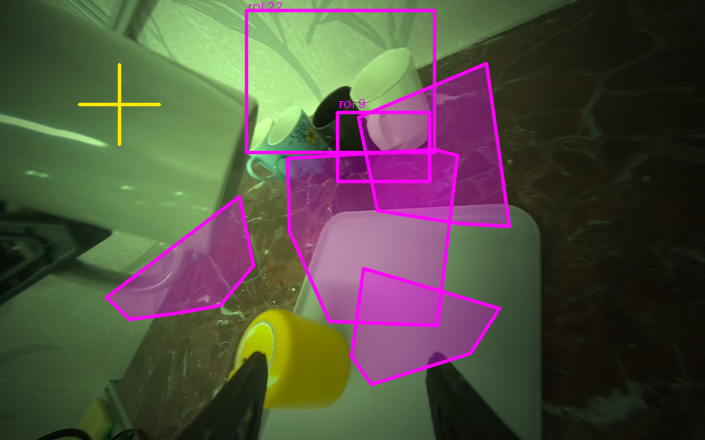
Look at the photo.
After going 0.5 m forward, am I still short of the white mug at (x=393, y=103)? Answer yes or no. no
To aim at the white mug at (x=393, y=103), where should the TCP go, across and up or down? 0.065 m right, 0.072 m up
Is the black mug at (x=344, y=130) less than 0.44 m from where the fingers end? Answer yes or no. yes
